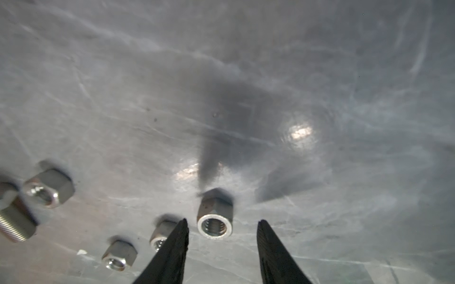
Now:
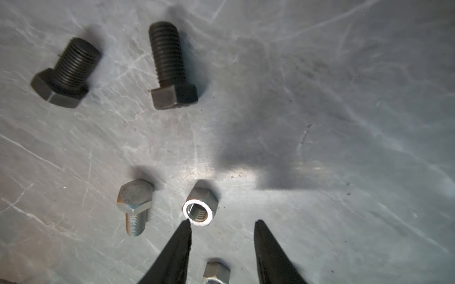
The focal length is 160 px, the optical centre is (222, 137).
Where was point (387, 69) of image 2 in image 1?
out of view
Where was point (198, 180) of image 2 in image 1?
[41, 163]
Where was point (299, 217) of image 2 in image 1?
[139, 164]
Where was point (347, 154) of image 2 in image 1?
[123, 76]
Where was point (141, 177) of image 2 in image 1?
[1, 180]
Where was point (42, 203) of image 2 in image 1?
out of view
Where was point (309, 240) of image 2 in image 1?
[164, 185]
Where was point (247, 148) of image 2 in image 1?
[47, 110]
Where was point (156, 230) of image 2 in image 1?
[51, 229]
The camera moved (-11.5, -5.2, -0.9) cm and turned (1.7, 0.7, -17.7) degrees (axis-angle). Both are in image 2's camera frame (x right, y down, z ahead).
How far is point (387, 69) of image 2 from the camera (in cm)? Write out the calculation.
Match in image 1: out of view, so can't triangulate
Depth by eye ~ 7.7 cm
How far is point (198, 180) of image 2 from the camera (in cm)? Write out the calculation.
Match in image 1: (41, 163)
Lens distortion: small
Corrected for the turn = (41, 163) rotated by (-1.7, -0.7, 17.7) degrees = (36, 111)
Parallax in x = 36 - 198 = -162 px
Pixels from centre = 36 - 222 = -186 px
Depth = (focal length * move right - pixels from centre * move ahead) / parallax = (160 * (-11.5) - (-186) * (-0.9)) / (-162) = (-1840 - 167.4) / (-162) = -2007.4 / (-162) = 12.4 cm
